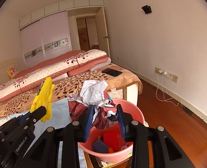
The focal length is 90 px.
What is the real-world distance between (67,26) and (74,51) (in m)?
1.348

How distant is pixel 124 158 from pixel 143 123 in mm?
226

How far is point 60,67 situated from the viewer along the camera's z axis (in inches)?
23.78

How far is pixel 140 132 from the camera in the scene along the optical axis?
62 mm

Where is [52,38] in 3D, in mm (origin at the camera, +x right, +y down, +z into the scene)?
(-1519, -1385, 2011)

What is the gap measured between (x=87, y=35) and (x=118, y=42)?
1822 mm

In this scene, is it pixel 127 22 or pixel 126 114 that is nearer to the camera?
pixel 126 114

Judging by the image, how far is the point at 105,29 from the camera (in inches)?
88.82

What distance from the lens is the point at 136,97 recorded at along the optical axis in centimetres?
61.2

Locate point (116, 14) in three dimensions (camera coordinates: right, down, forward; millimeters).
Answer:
(296, -1713, 1602)

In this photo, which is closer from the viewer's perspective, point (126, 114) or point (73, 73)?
point (126, 114)

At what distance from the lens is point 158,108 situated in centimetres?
84.0

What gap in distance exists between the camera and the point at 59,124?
0.286m

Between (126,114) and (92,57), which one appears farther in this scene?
(92,57)

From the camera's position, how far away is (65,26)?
6.530ft

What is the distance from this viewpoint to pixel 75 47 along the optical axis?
2.736 m

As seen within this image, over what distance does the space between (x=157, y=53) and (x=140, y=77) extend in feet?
2.103
